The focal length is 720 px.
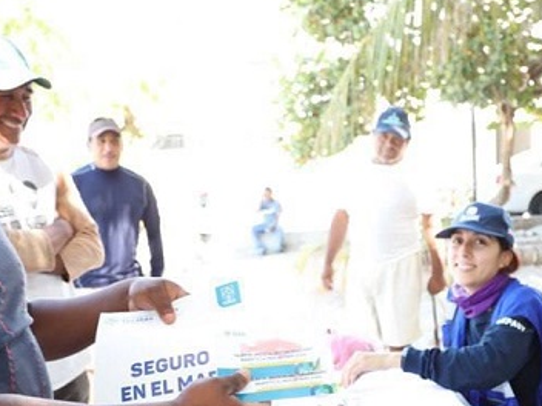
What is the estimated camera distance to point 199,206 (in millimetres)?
13422

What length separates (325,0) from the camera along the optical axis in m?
9.45

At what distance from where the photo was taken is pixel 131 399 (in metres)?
1.59

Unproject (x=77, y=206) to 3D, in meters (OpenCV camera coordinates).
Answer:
(-0.80, 0.03, 3.09)

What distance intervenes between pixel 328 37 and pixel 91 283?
6.15m

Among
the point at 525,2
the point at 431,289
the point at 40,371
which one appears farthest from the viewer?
the point at 525,2

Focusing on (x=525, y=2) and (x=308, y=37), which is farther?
(x=308, y=37)

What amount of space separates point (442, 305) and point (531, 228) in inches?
221

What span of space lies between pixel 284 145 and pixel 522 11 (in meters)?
3.83

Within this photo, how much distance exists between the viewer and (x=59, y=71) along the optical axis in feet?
47.8

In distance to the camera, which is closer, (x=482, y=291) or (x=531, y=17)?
(x=482, y=291)

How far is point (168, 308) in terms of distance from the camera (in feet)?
6.14

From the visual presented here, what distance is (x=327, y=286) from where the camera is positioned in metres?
5.20

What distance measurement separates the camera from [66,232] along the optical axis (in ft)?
9.55

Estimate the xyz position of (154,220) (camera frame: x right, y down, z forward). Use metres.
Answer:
(-0.78, 0.14, 5.04)

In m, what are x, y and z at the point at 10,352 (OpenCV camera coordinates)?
(-0.48, 0.28, 1.36)

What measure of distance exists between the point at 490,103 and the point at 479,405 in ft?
26.2

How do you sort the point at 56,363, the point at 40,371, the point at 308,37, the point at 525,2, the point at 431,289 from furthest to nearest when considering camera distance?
the point at 308,37 → the point at 525,2 → the point at 431,289 → the point at 56,363 → the point at 40,371

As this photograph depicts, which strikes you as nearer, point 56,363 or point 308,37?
point 56,363

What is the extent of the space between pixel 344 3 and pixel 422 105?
80.0 inches

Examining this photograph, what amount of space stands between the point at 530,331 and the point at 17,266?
6.04 feet

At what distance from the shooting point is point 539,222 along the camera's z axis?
42.4ft

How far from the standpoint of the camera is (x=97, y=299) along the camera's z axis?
196 centimetres
